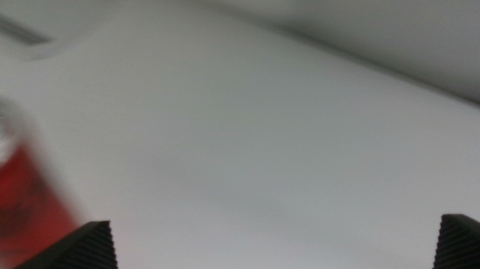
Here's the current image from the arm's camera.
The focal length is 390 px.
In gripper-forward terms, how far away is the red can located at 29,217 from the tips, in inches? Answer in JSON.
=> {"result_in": 4.2}
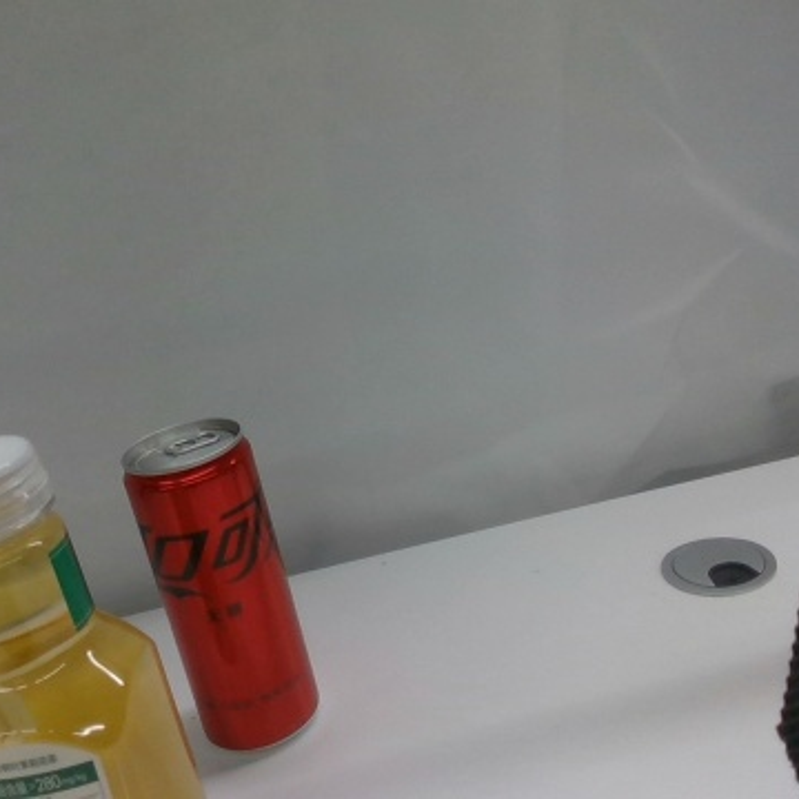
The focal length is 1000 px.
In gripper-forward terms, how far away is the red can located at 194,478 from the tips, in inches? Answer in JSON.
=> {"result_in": 11.0}
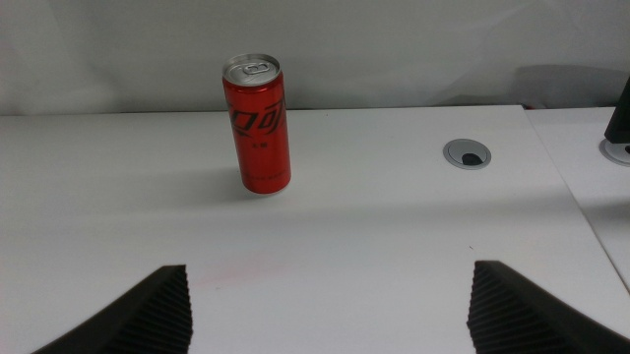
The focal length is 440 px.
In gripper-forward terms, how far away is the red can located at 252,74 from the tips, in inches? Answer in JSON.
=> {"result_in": 12.5}
